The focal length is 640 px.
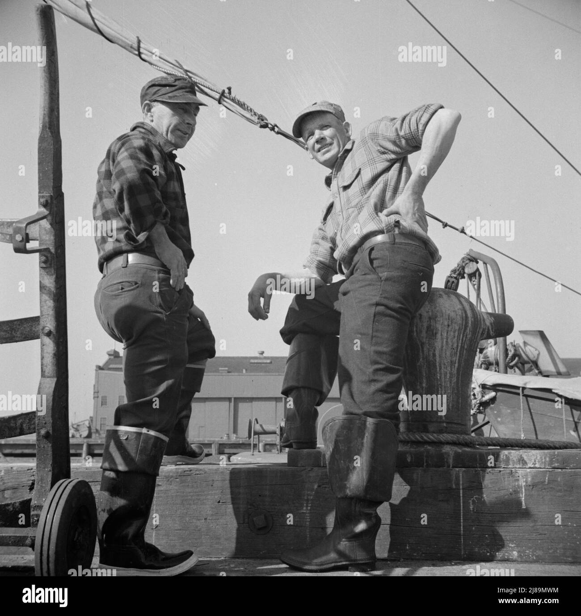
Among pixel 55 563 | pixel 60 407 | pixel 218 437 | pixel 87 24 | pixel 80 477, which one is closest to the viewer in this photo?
pixel 55 563

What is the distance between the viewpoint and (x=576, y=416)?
8.52 m

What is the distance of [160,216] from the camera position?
2.78 meters

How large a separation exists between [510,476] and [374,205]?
1.28 m

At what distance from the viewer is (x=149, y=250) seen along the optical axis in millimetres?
2760

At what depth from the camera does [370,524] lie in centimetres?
241

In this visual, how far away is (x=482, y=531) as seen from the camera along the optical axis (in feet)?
8.57

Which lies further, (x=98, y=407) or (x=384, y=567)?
(x=98, y=407)

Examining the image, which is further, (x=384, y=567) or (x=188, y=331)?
(x=188, y=331)

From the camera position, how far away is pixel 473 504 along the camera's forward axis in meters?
2.63

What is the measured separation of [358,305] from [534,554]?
3.99 ft

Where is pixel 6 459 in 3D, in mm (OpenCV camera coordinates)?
(-1659, 882, 3746)

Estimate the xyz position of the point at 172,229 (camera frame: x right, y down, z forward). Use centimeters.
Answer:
(-54, -36, 296)

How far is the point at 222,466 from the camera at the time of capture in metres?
2.83

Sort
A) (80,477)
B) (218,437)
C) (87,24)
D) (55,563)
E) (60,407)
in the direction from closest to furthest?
(55,563), (60,407), (80,477), (87,24), (218,437)

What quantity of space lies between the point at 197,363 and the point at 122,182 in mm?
1145

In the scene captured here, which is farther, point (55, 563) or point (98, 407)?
point (98, 407)

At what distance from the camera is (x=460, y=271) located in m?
11.0

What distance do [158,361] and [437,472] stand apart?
124 centimetres

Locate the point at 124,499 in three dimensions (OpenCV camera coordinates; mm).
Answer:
(-626, 726, 2428)

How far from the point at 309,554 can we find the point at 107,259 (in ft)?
4.90

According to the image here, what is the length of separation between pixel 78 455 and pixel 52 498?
1877 centimetres

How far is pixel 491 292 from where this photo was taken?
10.6 metres
